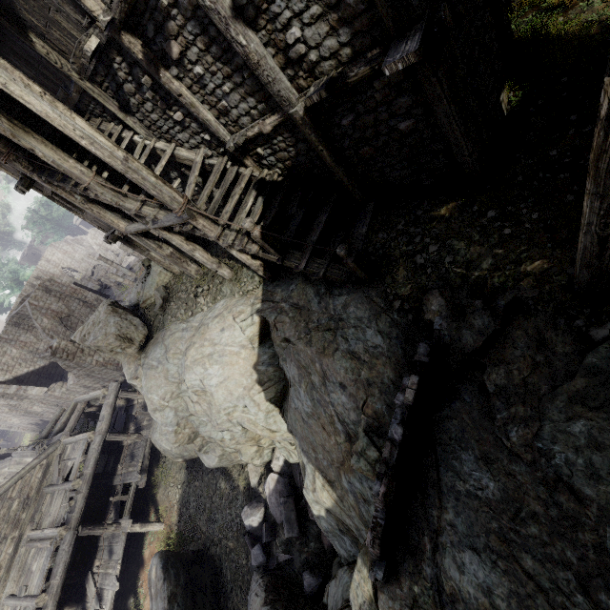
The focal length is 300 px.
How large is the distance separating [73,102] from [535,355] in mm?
12355

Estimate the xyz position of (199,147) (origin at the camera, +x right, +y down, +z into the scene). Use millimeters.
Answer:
(-2868, -4295, 8305)

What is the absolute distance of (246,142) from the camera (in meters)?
7.27

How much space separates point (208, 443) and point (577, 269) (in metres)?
13.3

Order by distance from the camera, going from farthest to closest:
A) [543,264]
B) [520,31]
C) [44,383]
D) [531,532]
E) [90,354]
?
[44,383]
[90,354]
[520,31]
[543,264]
[531,532]

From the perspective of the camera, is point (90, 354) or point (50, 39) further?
point (90, 354)

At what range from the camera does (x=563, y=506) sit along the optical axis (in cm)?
359

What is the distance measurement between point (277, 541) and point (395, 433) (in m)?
8.95

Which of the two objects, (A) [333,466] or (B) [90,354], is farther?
(B) [90,354]

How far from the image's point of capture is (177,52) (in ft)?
19.0

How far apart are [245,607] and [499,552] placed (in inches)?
482

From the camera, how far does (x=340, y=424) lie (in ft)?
20.7

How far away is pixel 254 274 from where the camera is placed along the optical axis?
32.5ft

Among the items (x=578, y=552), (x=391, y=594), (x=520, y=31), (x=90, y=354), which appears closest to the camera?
(x=578, y=552)

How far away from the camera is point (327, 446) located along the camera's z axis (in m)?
6.66

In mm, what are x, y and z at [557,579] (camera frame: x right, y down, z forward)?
(2788, 3030, 3373)

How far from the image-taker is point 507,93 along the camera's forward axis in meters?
6.27

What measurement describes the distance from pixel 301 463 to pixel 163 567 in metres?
8.80

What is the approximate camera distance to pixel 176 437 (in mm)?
12133

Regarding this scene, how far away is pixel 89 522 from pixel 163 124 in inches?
760

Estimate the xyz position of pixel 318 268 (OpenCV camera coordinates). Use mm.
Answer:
(326, -866, 7195)

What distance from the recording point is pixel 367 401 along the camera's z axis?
5.62 meters

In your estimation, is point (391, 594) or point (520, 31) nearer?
point (391, 594)
